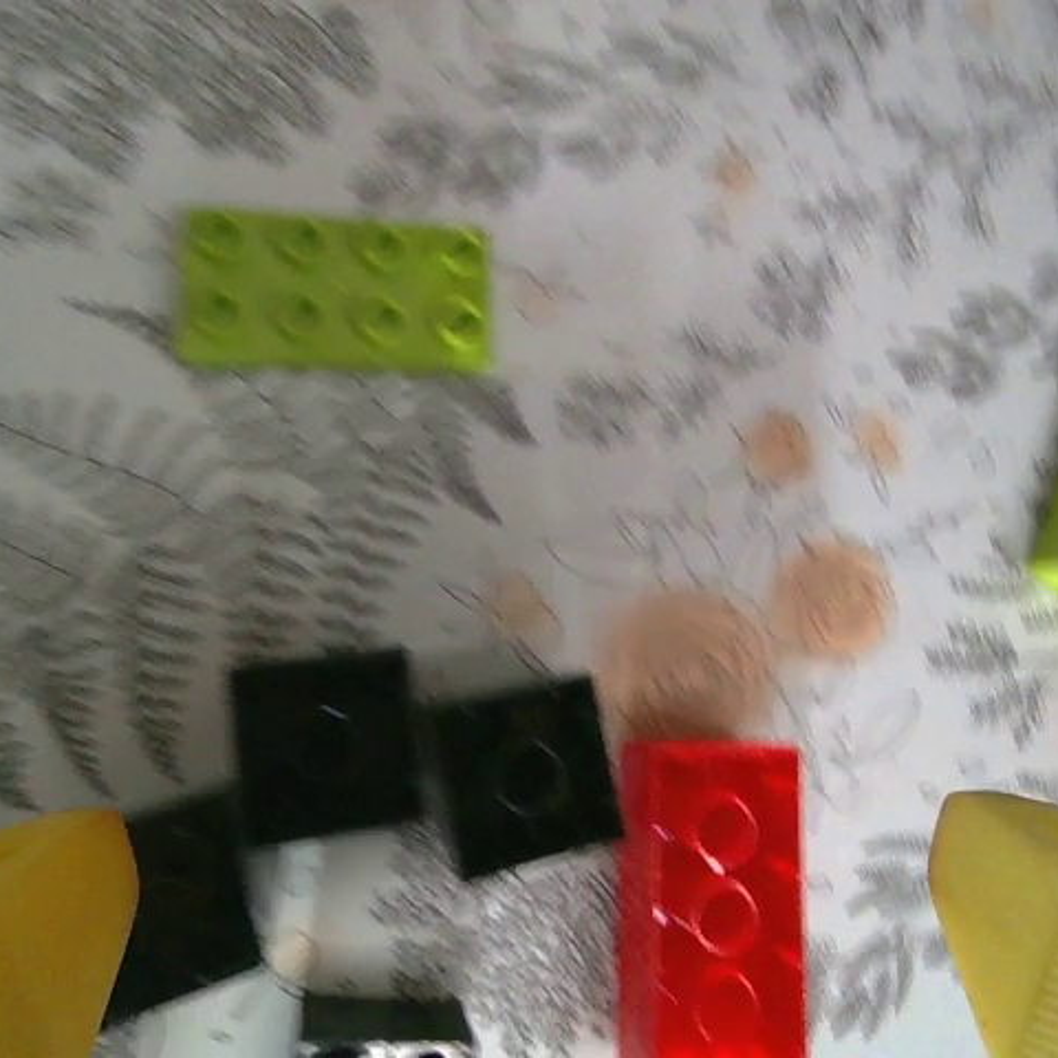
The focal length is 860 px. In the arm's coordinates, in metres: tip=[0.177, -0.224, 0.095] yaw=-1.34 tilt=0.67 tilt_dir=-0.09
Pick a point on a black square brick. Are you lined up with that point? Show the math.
Black square brick: pixel (327, 765)
Where the gripper would land if lowered straight down: (448, 784)
Error right in the picture ≈ -0.022 m
Error up in the picture ≈ 0.004 m
Picture right, in the arm's axes = (cos(yaw), sin(yaw)) = (cos(-1.34), sin(-1.34)) = (0.229, -0.973)
Picture up, in the arm's axes = (-sin(yaw), cos(yaw)) = (0.973, 0.229)
Move = error right * picture right + error up * picture up = -0.022 * (0.229, -0.973) + 0.004 * (0.973, 0.229) = (-0.001, 0.022) m
Goal = tip + move = (0.177, -0.224) + (-0.001, 0.022) = (0.176, -0.202) m
Length of the move = sqrt((-0.001)^2 + 0.022^2) = 0.022 m
Lined up (within 0.02 m)? 0.022 >= 0.02, so no
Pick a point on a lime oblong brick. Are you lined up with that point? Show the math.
Lime oblong brick: pixel (283, 287)
Where the gripper would land if lowered straight down: (448, 784)
Error right in the picture ≈ -0.032 m
Error up in the picture ≈ 0.097 m
Picture right, in the arm's axes = (cos(yaw), sin(yaw)) = (cos(-1.34), sin(-1.34)) = (0.229, -0.973)
Picture up, in the arm's axes = (-sin(yaw), cos(yaw)) = (0.973, 0.229)
Move = error right * picture right + error up * picture up = -0.032 * (0.229, -0.973) + 0.097 * (0.973, 0.229) = (0.087, 0.053) m
Goal = tip + move = (0.177, -0.224) + (0.087, 0.053) = (0.264, -0.171) m
Length of the move = sqrt(0.087^2 + 0.053^2) = 0.102 m
Lined up (within 0.02 m)? 0.102 >= 0.02, so no
